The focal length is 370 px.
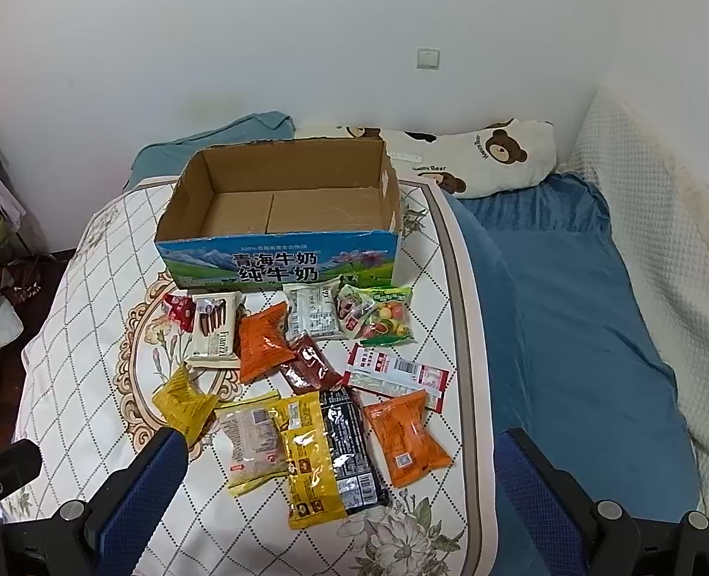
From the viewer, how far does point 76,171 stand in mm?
1424

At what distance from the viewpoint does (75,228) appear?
1725 millimetres

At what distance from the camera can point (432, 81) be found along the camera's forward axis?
3.962 ft

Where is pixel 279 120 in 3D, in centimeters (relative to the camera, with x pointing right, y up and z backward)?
(-28.0, 64.9, -130.5)

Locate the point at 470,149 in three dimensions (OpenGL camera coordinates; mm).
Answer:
(416, 506, -1231)

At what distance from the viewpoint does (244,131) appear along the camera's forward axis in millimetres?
1305

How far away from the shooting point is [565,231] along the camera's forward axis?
1.117 m

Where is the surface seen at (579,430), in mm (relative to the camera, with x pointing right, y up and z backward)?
(532, -319, -705)

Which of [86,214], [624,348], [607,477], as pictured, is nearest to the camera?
[607,477]

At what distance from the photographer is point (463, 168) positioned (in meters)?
1.215

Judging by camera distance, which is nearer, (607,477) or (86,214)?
(607,477)

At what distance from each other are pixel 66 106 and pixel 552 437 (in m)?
2.137

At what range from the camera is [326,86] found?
1.244 meters

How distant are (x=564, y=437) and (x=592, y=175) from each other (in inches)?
40.31

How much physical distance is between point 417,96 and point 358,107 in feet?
0.753

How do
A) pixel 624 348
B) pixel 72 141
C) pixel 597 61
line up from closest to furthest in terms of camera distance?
pixel 624 348, pixel 597 61, pixel 72 141

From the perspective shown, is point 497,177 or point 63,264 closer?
point 497,177

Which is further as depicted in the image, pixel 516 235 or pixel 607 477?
pixel 516 235

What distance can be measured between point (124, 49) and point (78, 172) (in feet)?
2.422

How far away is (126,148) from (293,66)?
851mm

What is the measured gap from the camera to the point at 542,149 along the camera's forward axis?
1.178m

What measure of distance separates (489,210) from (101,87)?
5.310ft

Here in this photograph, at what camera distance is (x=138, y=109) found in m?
1.243
